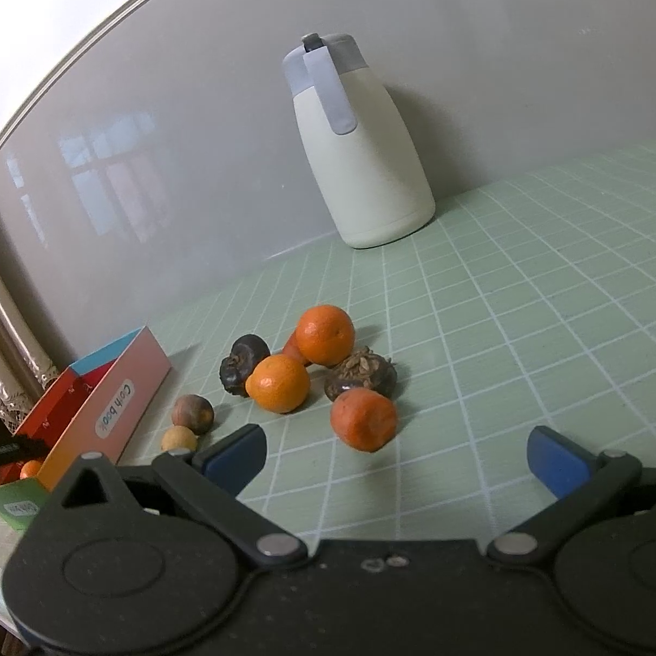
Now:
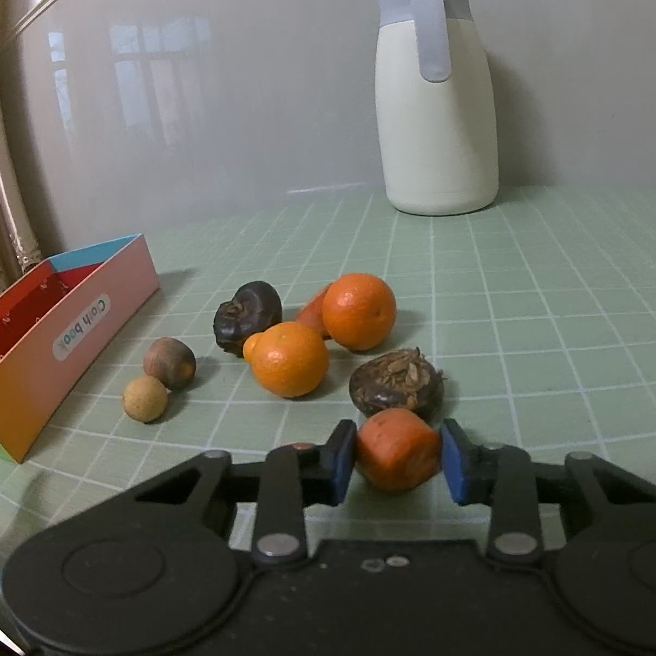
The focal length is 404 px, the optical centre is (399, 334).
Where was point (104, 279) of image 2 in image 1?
[123, 369]
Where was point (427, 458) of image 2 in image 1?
[385, 419]
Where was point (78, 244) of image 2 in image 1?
[90, 349]
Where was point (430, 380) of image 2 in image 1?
[380, 366]
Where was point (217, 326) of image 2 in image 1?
[223, 377]
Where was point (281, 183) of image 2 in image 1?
[253, 254]
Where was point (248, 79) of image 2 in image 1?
[199, 171]
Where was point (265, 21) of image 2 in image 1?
[199, 116]
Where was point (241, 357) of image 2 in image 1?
[246, 396]
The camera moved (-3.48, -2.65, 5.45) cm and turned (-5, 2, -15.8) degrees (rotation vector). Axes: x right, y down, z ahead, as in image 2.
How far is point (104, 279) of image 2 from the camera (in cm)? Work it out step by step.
In image 1: (123, 369)
Lens distortion: too large to triangulate
Estimated depth ≈ 26.6 cm
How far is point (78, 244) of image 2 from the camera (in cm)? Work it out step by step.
In image 1: (90, 349)
Lens distortion: too large to triangulate
Estimated depth ≈ 61.7 cm
